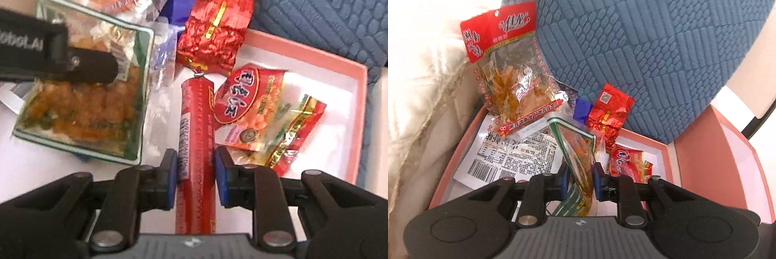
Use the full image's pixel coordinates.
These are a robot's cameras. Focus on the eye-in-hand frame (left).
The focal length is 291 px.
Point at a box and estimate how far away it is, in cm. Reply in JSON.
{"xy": [360, 117], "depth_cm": 18.8}
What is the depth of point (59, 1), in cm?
16.4
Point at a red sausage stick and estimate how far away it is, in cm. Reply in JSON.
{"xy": [195, 152], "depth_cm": 13.2}
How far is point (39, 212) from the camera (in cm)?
6.0
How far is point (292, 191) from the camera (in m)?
0.085
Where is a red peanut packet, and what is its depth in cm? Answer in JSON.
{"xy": [254, 110], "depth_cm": 20.2}
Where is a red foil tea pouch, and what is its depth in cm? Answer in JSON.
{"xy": [217, 19], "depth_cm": 23.7}
